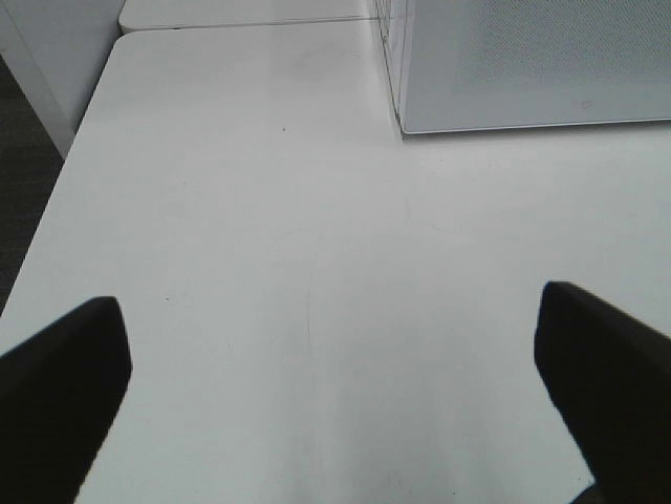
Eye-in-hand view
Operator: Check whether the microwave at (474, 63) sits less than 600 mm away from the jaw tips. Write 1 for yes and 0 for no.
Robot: 1
